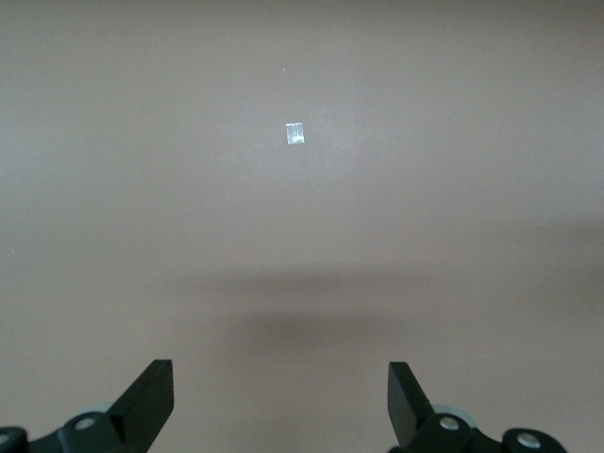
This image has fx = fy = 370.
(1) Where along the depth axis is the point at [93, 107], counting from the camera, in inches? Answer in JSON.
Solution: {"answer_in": 21.3}
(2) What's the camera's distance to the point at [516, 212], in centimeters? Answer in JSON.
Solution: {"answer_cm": 54.3}
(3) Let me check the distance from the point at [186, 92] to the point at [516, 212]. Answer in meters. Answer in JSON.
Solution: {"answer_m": 0.522}
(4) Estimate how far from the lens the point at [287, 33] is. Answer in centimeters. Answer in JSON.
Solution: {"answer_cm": 52.1}
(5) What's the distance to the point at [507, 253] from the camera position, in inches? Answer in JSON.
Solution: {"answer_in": 21.7}
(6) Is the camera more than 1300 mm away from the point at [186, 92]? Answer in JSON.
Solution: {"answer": false}
